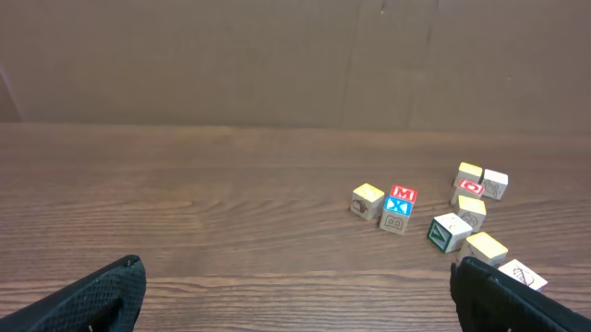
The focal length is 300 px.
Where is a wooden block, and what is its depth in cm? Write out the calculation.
Pixel: (450, 230)
Endpoints: (433, 220), (462, 243)
Size in the image = sqrt((462 - 433)**2 + (243 - 220)**2) = 37 px
True size ~ 3.9 cm
Distance = focal length * true size / size in the image = 300 * 3.9 / 37 = 31.6 cm
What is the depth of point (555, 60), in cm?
59.3
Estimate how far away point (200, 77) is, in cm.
55.4
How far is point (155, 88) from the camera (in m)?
0.557
